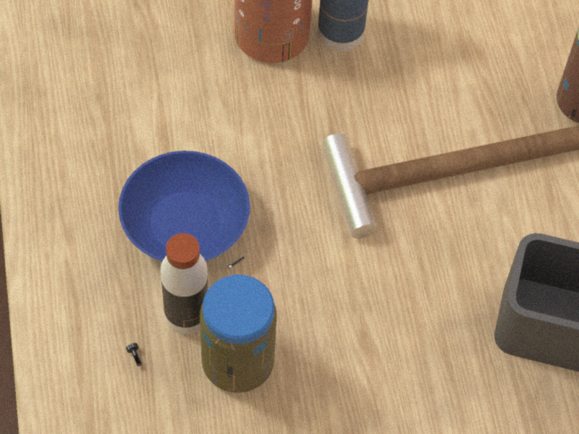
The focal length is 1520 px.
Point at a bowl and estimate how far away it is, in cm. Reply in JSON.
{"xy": [184, 203], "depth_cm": 153.9}
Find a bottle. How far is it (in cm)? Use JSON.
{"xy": [183, 283], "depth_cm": 138.4}
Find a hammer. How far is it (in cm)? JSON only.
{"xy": [429, 168], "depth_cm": 154.6}
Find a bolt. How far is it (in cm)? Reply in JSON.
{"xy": [133, 350], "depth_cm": 145.2}
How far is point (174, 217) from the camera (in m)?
1.531
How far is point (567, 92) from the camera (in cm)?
158.1
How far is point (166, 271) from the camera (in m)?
1.385
